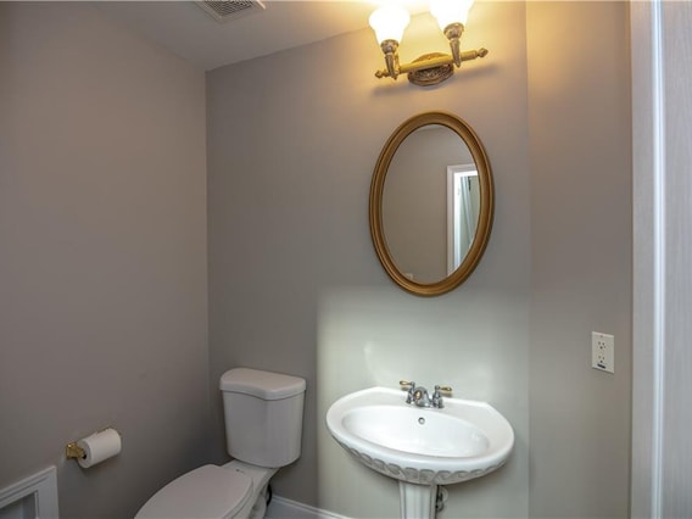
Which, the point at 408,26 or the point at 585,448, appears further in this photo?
the point at 408,26

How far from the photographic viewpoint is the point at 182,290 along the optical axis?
1.83m

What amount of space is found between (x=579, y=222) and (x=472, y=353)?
2.11 feet

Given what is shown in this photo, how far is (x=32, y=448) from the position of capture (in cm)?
126

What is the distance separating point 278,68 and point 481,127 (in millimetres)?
1106

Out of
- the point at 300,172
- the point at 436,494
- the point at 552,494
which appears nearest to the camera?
the point at 552,494

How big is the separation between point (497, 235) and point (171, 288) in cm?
161

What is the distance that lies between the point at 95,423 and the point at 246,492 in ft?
2.32

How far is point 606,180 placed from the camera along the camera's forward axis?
3.07ft

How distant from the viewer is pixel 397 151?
1.48 m

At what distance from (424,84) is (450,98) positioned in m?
0.13

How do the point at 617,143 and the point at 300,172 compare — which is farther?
the point at 300,172

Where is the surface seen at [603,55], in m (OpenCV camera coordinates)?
(0.76, -0.60, 0.94)

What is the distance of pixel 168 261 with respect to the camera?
1762 mm

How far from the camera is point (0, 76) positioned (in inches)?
46.9

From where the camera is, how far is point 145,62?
1.65 metres

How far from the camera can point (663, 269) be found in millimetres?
593

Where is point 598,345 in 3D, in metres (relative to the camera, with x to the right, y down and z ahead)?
(0.77, 0.26, 0.98)

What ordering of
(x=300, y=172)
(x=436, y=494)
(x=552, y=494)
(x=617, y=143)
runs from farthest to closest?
(x=300, y=172) > (x=436, y=494) > (x=552, y=494) > (x=617, y=143)

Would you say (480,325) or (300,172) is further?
(300,172)

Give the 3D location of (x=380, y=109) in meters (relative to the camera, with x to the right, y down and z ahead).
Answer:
(0.16, -0.69, 1.52)

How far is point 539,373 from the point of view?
1.19 metres

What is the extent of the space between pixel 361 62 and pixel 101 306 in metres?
1.59
